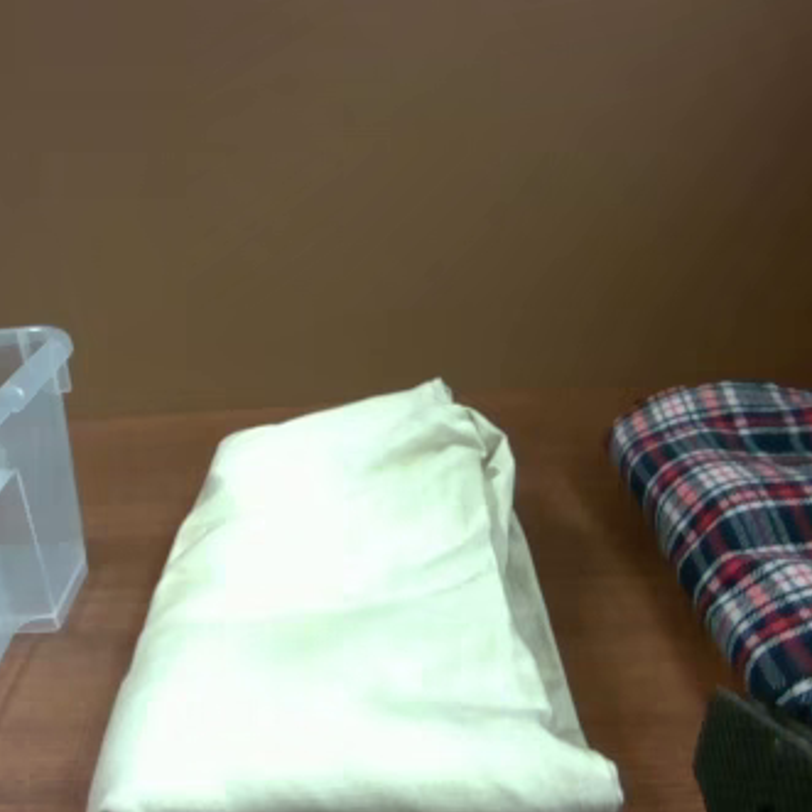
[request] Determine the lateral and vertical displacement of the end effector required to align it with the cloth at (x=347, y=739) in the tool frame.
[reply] It's 0.3 centimetres right and 11.6 centimetres down in the gripper's frame.
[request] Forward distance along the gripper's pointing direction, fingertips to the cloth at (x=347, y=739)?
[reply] 11.2 centimetres.
